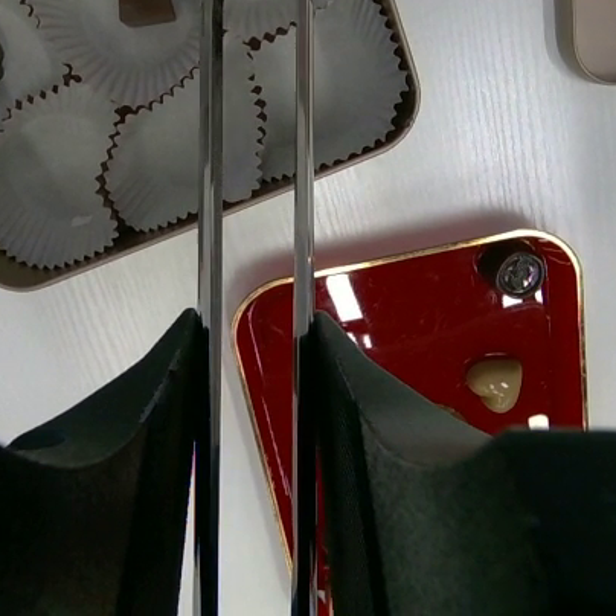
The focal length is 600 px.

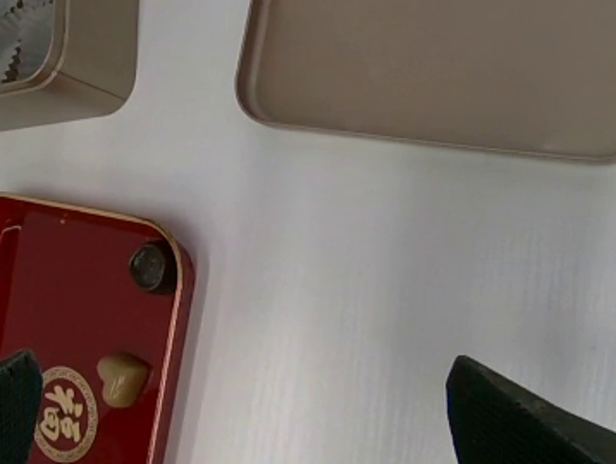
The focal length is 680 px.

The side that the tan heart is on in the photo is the left.
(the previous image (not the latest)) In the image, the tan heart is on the right.
